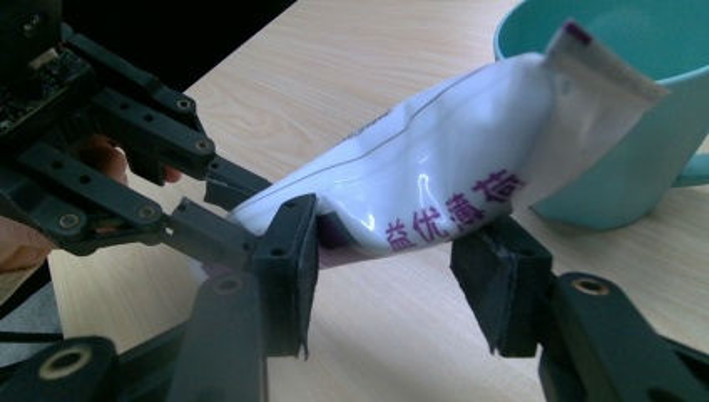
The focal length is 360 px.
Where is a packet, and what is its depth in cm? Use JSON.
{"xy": [490, 138], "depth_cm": 6.2}
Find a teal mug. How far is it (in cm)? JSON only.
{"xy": [652, 30], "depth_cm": 16.8}
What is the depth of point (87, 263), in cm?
34.3
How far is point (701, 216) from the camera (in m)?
0.179
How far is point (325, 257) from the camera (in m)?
0.104
